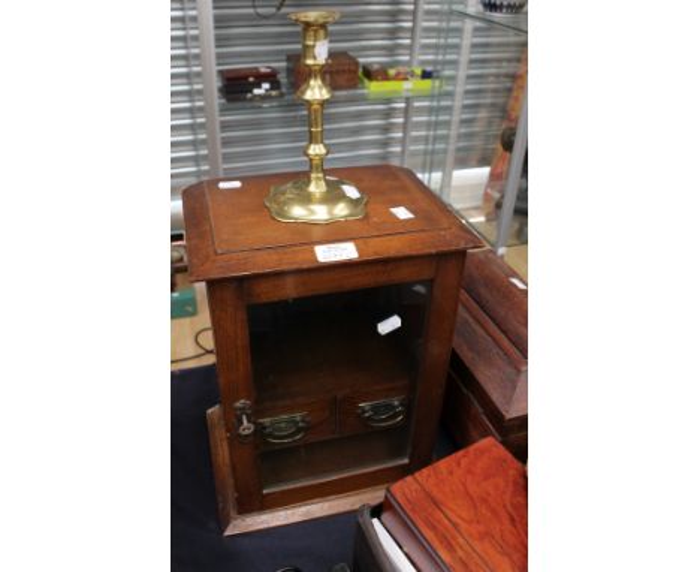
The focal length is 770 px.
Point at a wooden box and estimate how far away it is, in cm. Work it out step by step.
Location: (323, 342)
Edge pixels: (296, 518), (350, 168)
Span in the image = √((350 - 296)² + (518 - 168)²) = 354 px
True span ≈ 39.1 cm
Distance = focal length · true span / span in the image = 770 · 39.1 / 354 = 85.0 cm
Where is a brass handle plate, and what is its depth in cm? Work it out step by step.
Location: (284, 429)
Edge pixels: (261, 431), (308, 424)
Span in the image = √((308 - 261)² + (431 - 424)²) = 48 px
True span ≈ 5.4 cm
Distance = focal length · true span / span in the image = 770 · 5.4 / 48 = 86.6 cm
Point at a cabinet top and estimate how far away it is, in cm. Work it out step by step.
Location: (290, 246)
Edge pixels: (186, 231), (458, 219)
Span in the image = √((458 - 186)² + (231 - 219)²) = 272 px
True span ≈ 27.3 cm
Distance = focal length · true span / span in the image = 770 · 27.3 / 272 = 77.3 cm
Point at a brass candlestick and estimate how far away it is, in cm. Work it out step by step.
Location: (316, 186)
Edge pixels: (314, 12), (316, 222)
Span in the image = √((316 - 314)² + (222 - 12)²) = 210 px
True span ≈ 21.4 cm
Distance = focal length · true span / span in the image = 770 · 21.4 / 210 = 78.5 cm
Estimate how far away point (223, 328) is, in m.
0.757
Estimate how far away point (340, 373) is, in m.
0.877
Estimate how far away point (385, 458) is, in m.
0.952
